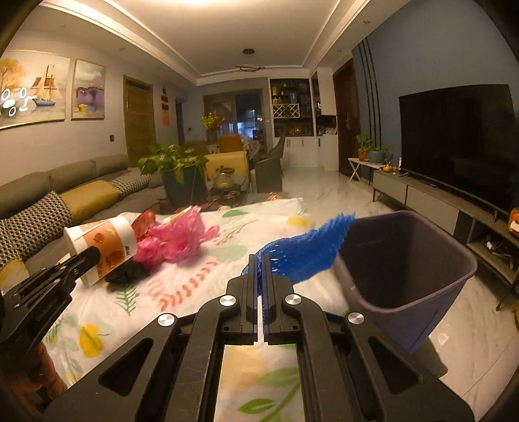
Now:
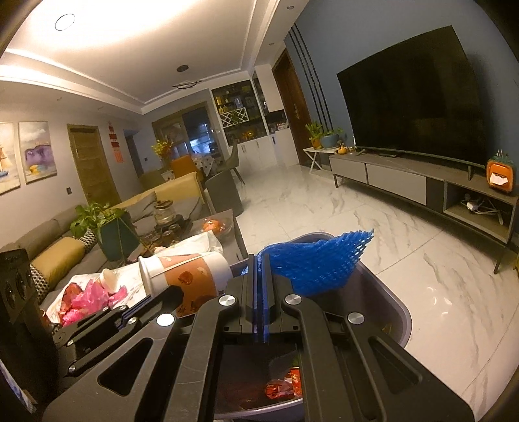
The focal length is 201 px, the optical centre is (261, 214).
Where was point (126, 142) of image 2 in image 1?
[176, 107]
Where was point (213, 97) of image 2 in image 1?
[270, 87]
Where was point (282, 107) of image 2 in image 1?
[335, 113]
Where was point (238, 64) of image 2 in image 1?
[301, 61]
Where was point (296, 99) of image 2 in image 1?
[351, 109]
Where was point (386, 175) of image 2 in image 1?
[424, 200]
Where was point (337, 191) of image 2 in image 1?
[373, 205]
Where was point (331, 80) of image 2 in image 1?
[390, 101]
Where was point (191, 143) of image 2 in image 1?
[238, 125]
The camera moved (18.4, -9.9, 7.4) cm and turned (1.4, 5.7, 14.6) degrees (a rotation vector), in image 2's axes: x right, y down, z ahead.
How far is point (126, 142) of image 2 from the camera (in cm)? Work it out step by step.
Match in image 1: (176, 107)
Lens distortion: too large to triangulate
Depth by eye ≈ 374.2 cm
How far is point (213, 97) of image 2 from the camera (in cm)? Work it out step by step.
Match in image 1: (270, 87)
Lens distortion: too large to triangulate
Depth by eye ≈ 421.6 cm
